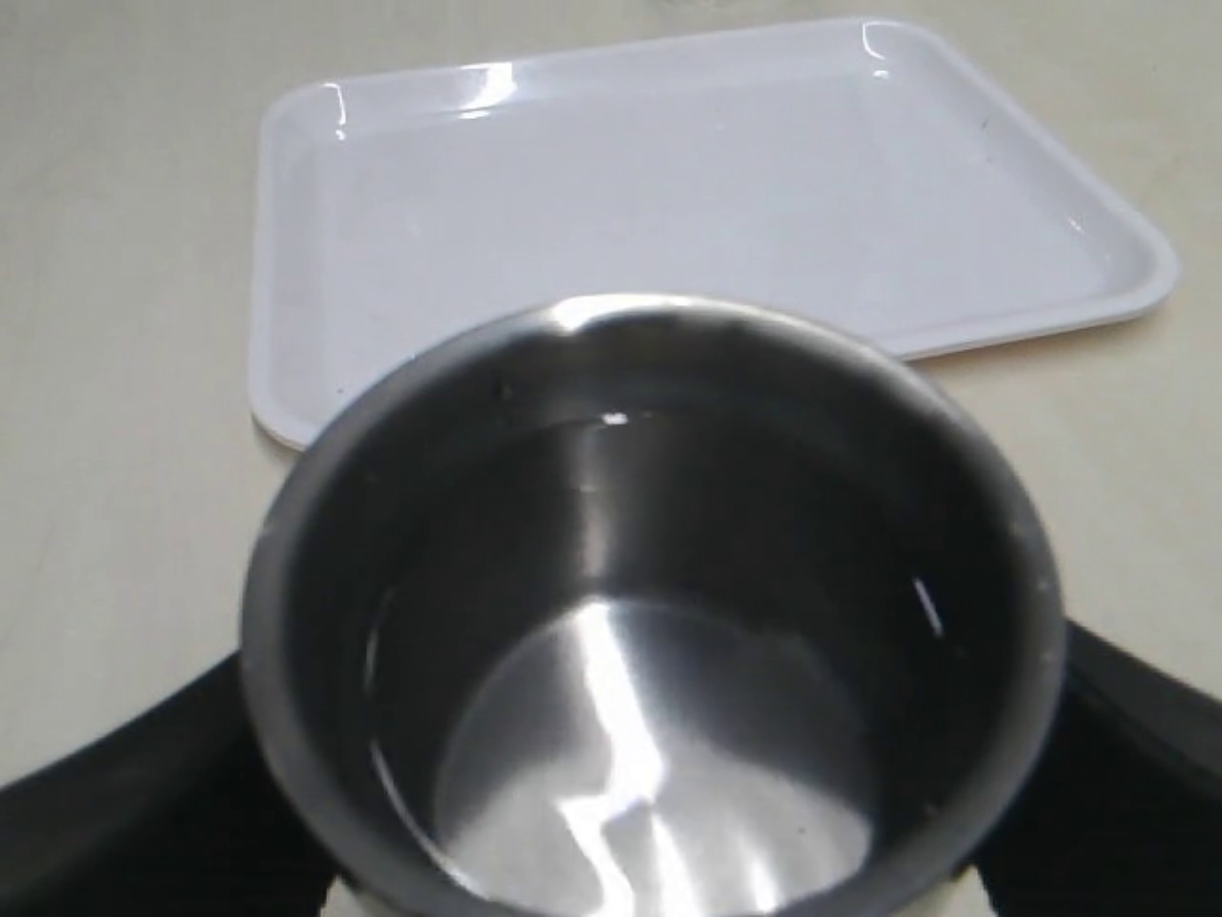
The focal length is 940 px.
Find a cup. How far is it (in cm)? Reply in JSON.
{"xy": [384, 497], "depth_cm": 10.1}
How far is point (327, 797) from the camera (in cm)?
7.1
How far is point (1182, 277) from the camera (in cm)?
29.2
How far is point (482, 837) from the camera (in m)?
0.107
